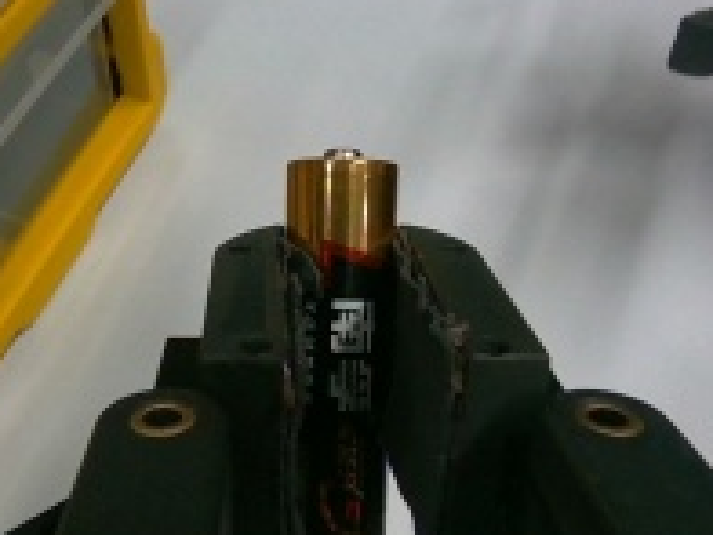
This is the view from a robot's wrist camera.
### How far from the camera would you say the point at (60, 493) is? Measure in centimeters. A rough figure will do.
approximately 28 cm

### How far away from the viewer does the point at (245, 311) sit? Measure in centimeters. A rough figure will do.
approximately 8 cm

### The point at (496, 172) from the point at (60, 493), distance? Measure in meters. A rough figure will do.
approximately 0.24 m

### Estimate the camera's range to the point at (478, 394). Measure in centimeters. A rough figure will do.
approximately 7 cm

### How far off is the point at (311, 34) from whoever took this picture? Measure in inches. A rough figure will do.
approximately 16 in

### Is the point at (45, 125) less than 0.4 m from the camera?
yep

